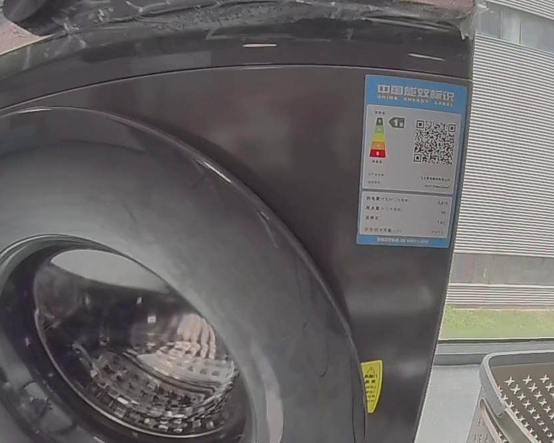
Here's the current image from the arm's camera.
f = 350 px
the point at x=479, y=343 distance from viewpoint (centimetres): 103.4
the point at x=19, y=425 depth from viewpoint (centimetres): 32.6
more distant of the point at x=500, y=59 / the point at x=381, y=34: point at x=500, y=59
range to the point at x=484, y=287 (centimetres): 102.7
